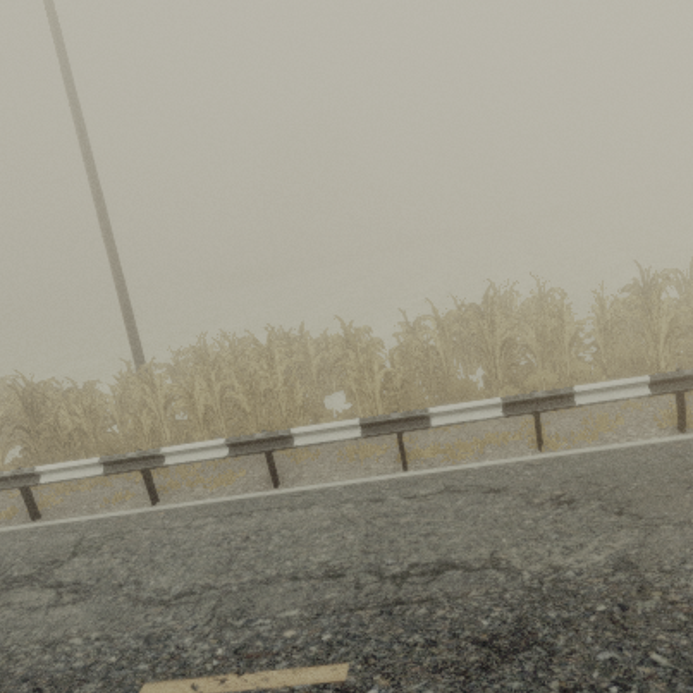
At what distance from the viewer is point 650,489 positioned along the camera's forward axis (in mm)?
5882

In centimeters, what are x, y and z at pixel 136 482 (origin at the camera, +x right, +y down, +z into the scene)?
(-366, 243, 997)

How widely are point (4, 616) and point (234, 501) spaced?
9.46 ft

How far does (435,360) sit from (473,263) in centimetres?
3352

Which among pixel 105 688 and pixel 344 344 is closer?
pixel 105 688

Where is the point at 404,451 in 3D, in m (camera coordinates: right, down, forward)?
(0.90, 1.59, 8.16)

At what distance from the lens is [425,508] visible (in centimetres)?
657

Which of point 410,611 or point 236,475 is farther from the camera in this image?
point 236,475

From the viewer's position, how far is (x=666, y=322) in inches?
354

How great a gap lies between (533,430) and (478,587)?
4094mm

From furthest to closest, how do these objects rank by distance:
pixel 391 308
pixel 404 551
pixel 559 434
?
pixel 391 308 > pixel 559 434 > pixel 404 551

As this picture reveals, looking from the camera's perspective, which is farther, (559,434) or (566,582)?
(559,434)

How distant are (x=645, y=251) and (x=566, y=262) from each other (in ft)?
14.3

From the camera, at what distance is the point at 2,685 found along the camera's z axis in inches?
200

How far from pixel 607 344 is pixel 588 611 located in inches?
283

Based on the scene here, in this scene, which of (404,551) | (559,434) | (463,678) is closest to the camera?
(463,678)

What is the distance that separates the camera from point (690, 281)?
11.9m

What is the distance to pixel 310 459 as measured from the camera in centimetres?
939

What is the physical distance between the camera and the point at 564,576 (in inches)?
187

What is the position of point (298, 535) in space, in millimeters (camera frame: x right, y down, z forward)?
(-558, 2284, 6573)
